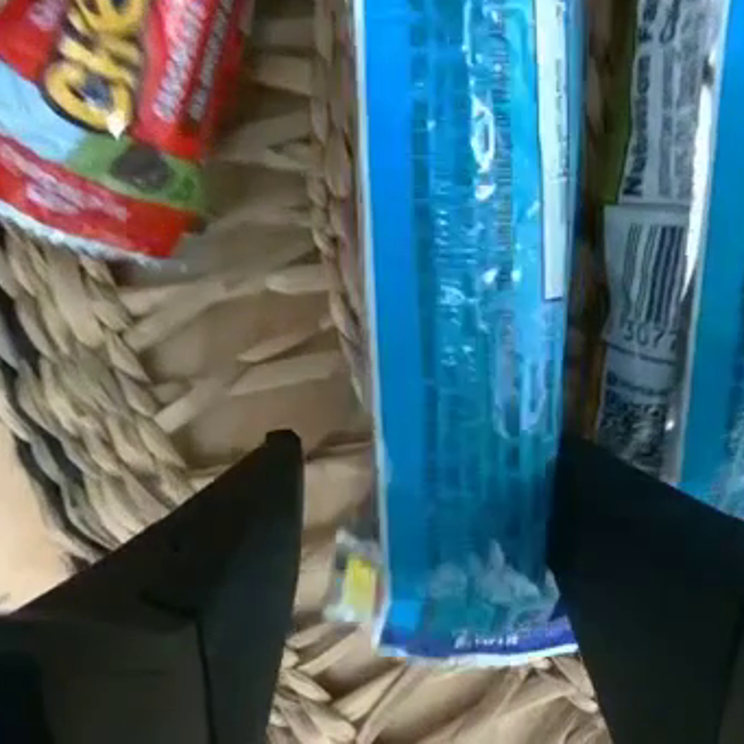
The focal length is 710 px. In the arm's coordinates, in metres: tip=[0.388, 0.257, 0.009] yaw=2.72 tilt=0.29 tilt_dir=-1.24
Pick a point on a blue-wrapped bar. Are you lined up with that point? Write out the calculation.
Blue-wrapped bar: pixel (461, 265)
Where the gripper would land: (435, 467)
Offset right in the picture ≈ 0.005 m
Offset up in the picture ≈ 0.032 m
Picture right, in the arm's axes = (cos(yaw), sin(yaw)) = (cos(2.72), sin(2.72)) = (-0.912, 0.409)
Picture up, in the arm's axes = (-sin(yaw), cos(yaw)) = (-0.409, -0.912)
Move = offset right × picture right + offset up × picture up = 0.005 × (-0.912, 0.409) + 0.032 × (-0.409, -0.912) = (-0.018, -0.027) m
Goal = tip + move = (0.388, 0.257) + (-0.018, -0.027) = (0.370, 0.230) m
Distance to move = √((-0.018)² + (-0.027)²) = 0.032 m
Lined up (within 0.02 m)? 0.032 ≥ 0.02, so no
